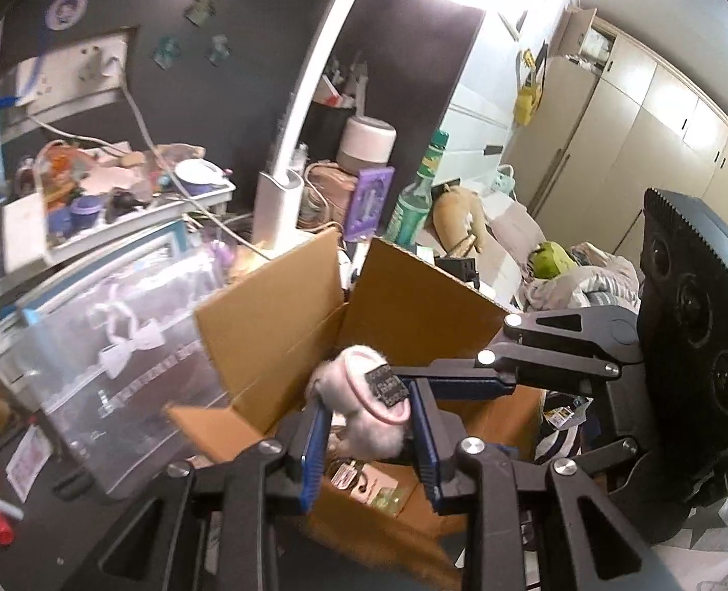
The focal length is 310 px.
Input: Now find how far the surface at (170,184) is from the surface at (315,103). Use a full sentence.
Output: A string stretched from the surface at (315,103) to the surface at (170,184) would measure 12.9 inches.
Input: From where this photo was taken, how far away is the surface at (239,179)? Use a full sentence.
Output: The distance between the lens and the surface at (239,179) is 19.3 inches.
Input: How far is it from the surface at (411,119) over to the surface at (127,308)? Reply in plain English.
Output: Straight-line distance, the surface at (411,119) to the surface at (127,308): 20.3 inches.
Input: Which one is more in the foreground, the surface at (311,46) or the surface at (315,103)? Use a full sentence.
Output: Of the surface at (315,103) and the surface at (311,46), the one nearer the lens is the surface at (311,46).
